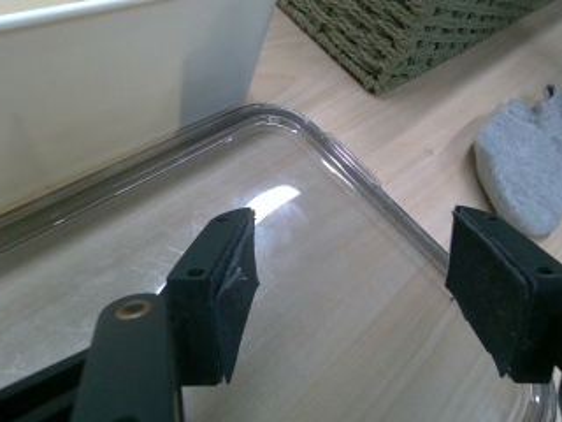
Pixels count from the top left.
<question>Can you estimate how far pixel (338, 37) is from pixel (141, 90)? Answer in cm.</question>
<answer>Close to 14.2 centimeters.</answer>
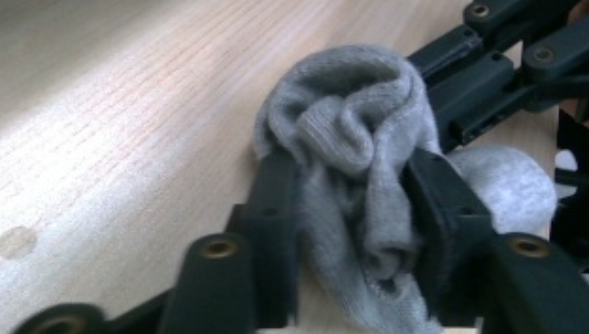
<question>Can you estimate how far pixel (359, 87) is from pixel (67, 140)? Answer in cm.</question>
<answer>Close to 6.8 centimeters.</answer>
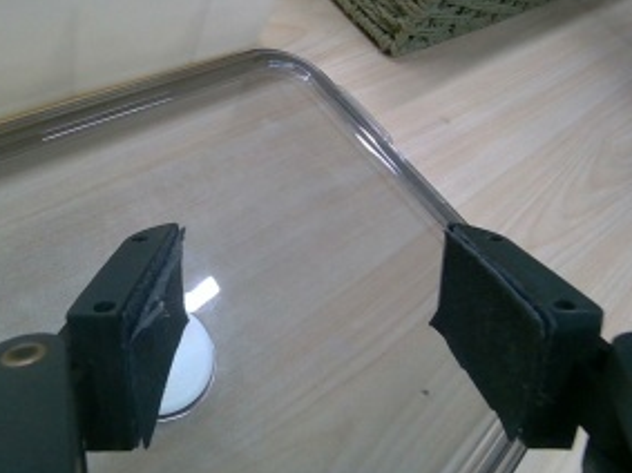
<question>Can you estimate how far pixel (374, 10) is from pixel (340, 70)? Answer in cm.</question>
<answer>Close to 4.6 centimeters.</answer>
